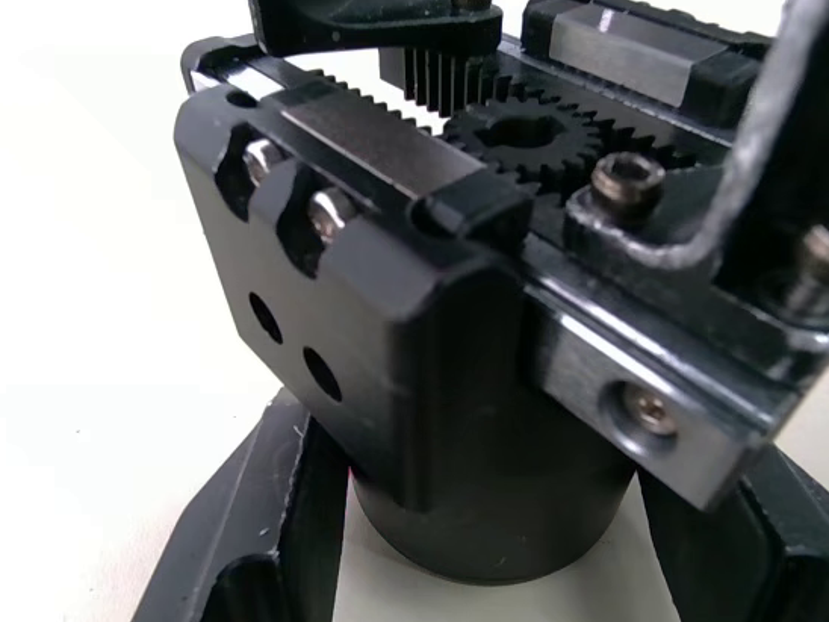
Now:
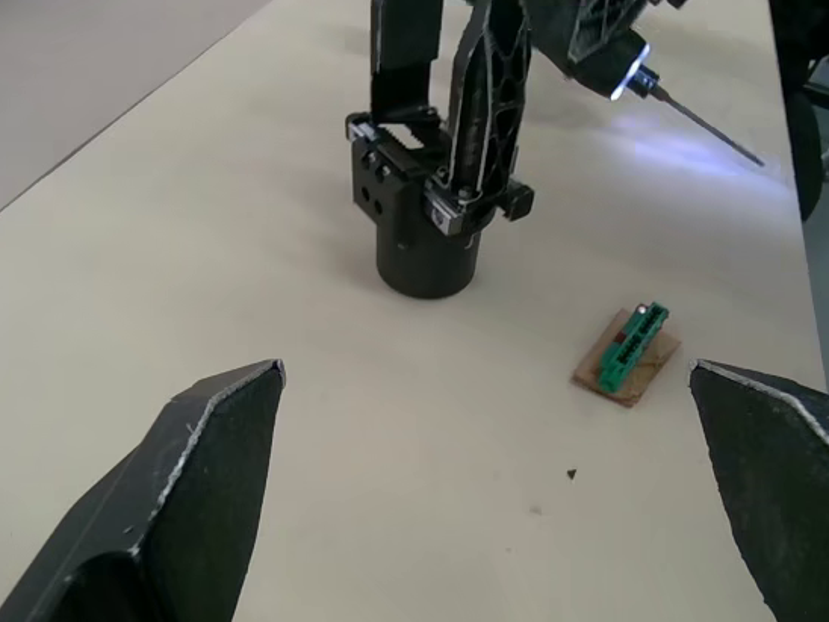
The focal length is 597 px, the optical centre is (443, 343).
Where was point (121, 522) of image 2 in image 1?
on the gripper
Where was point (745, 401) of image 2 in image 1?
on the gripper
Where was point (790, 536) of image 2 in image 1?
on the gripper
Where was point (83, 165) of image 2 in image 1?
out of view
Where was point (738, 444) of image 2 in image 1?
on the gripper
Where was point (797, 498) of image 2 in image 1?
on the gripper
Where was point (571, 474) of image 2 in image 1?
out of view
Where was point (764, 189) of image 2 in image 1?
out of view
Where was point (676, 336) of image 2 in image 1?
out of view
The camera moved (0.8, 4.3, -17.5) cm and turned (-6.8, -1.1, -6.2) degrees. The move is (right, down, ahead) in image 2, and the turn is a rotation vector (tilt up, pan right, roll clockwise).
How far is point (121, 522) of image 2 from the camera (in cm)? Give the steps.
Match in image 1: it moves with the camera, so can't triangulate
Depth by eye ≈ 5.9 cm
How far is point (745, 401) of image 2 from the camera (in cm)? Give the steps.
Match in image 1: it moves with the camera, so can't triangulate
Depth by eye ≈ 8.6 cm
